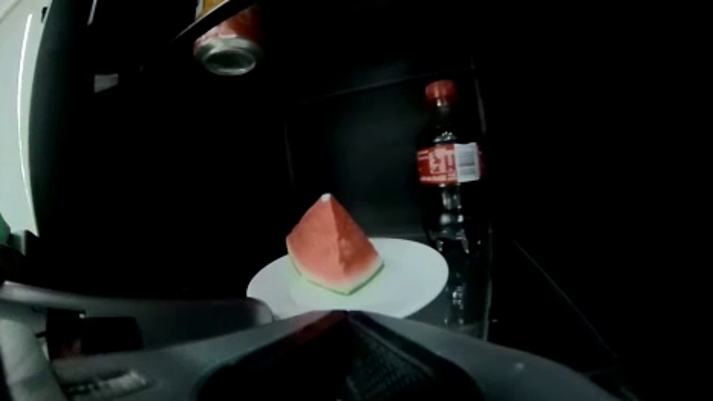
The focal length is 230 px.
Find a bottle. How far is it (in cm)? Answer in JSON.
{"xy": [449, 156], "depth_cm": 17.2}
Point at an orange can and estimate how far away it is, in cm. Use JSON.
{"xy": [228, 49], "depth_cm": 15.4}
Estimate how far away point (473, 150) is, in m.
0.168
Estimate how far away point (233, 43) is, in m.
0.152
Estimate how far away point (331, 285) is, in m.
0.151
